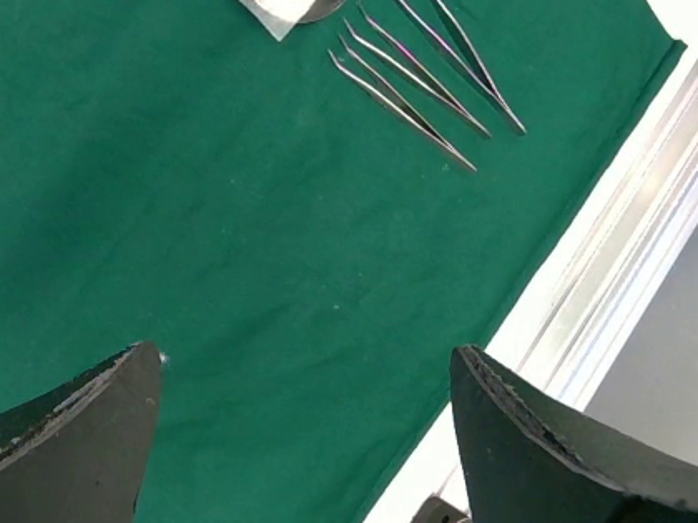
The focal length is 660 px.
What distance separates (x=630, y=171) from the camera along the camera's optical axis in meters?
0.475

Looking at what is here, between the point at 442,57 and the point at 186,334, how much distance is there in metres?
0.217

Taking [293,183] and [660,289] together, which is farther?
[660,289]

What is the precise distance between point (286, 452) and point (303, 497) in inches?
1.22

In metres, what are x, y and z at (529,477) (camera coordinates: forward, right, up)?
(0.091, 0.025, -0.030)

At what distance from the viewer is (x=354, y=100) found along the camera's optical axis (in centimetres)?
36.7

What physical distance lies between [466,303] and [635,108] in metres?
0.189

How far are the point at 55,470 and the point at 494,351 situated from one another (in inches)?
14.61

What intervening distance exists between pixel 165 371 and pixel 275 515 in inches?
4.33

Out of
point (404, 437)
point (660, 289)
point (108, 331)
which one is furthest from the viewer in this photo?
point (660, 289)

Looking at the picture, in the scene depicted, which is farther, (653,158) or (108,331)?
(653,158)

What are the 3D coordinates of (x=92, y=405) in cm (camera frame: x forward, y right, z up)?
(10.4, -4.2, -2.4)

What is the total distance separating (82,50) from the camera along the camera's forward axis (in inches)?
11.93

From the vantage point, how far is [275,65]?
0.344 m

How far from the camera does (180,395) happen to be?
0.339 meters

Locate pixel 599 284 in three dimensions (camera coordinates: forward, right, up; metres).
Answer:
(0.475, 0.180, -0.017)

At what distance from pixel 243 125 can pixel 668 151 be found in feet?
1.083

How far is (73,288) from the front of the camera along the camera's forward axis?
1.019ft

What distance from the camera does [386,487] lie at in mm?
403

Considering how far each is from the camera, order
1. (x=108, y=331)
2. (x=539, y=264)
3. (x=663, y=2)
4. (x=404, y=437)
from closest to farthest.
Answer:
1. (x=108, y=331)
2. (x=404, y=437)
3. (x=539, y=264)
4. (x=663, y=2)

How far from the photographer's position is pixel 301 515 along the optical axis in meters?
0.378

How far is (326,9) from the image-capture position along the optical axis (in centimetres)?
34.7

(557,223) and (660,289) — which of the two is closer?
(557,223)
